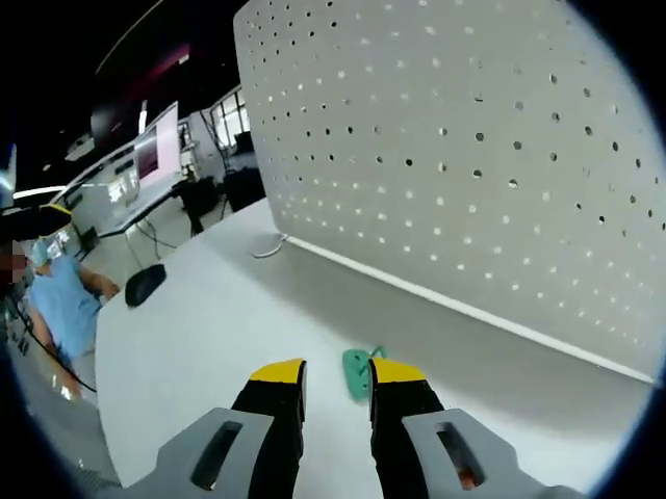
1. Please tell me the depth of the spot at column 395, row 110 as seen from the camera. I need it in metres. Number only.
0.128
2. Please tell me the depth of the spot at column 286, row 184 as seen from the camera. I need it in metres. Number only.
0.258
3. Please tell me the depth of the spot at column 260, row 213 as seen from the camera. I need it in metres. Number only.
0.445
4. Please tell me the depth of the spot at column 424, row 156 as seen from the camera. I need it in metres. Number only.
0.136
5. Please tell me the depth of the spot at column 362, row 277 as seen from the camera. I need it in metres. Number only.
0.243
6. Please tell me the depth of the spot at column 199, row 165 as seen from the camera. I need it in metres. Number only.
3.378
